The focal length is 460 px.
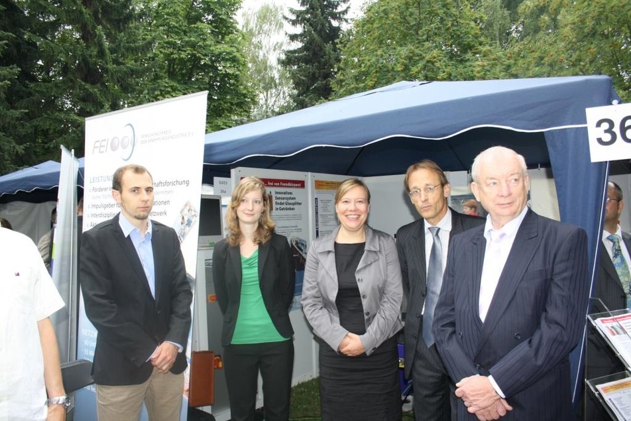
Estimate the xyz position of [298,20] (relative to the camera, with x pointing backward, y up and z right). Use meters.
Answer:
(-20.06, 8.34, -0.74)

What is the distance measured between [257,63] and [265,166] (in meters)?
18.3

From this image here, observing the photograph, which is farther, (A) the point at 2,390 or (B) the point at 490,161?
(B) the point at 490,161

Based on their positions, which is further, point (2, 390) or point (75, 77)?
point (75, 77)

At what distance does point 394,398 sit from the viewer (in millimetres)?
2525

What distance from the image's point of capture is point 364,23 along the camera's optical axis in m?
15.7

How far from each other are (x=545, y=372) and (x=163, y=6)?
1779 cm

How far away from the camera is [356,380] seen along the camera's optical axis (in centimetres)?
249

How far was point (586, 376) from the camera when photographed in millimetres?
2283

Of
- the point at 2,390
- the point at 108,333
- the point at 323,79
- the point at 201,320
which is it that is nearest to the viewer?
the point at 2,390

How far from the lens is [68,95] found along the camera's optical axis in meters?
11.5

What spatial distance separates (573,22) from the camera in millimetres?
9547

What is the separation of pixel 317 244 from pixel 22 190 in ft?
17.9

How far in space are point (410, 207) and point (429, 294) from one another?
10.2ft

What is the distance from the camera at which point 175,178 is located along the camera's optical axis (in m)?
2.93

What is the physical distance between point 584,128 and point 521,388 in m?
1.25

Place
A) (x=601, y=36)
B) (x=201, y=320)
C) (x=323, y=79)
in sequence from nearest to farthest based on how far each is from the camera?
(x=201, y=320) < (x=601, y=36) < (x=323, y=79)

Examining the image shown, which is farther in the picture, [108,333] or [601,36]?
[601,36]

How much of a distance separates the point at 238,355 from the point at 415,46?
1308 cm

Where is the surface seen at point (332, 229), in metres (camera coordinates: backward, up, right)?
(-4.89, -0.21, 0.18)

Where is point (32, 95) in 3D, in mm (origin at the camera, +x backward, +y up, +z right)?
(-11141, 2801, -6922)

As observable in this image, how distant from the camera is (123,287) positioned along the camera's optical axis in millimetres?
2375

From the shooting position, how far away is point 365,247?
2564 mm
